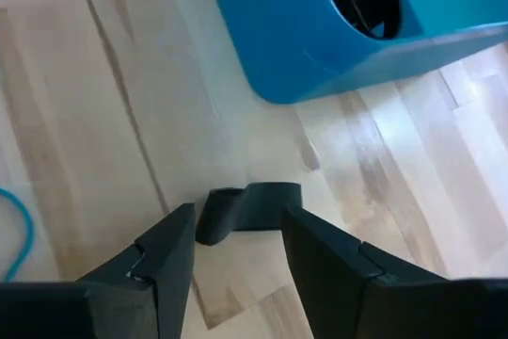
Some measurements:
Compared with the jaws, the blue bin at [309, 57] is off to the right.
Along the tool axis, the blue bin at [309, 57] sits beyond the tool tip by 3.1 centimetres.
